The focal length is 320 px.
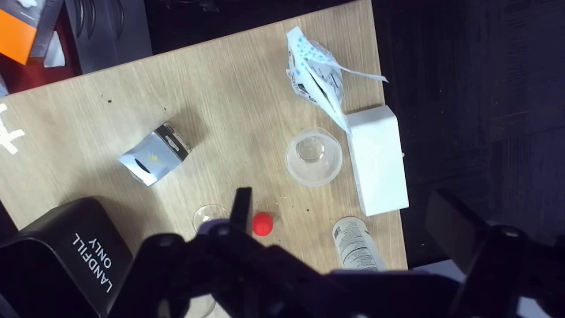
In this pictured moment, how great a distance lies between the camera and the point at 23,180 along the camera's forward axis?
0.614m

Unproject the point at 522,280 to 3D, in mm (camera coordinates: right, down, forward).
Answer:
(64, 32, 87)

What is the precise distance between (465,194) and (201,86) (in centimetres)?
148.4

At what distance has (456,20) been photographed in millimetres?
1315

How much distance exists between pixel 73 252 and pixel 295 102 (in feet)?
1.444

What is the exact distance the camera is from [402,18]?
130.5 centimetres

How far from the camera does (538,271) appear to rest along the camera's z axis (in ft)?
0.369

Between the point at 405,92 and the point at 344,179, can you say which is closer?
the point at 344,179

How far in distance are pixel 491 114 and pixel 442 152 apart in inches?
10.22

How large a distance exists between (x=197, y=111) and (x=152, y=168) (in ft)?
0.422

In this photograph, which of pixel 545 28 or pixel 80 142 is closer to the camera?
pixel 80 142

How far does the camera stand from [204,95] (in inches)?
22.27

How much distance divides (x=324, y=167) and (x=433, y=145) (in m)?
1.077

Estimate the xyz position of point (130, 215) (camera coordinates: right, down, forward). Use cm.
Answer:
(-30.4, 11.0, 64.8)

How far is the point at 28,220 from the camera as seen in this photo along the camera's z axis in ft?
2.118

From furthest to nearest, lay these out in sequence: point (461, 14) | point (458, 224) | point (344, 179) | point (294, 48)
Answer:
point (461, 14) → point (344, 179) → point (294, 48) → point (458, 224)

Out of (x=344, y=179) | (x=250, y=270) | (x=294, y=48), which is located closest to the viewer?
(x=250, y=270)

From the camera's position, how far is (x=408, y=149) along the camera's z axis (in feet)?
4.910

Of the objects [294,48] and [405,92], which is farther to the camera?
[405,92]

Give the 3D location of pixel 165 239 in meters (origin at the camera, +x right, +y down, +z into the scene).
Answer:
(-0.038, 0.026, 0.106)

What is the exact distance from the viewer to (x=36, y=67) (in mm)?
712

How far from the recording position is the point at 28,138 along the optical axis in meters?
0.584

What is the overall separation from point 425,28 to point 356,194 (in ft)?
3.305
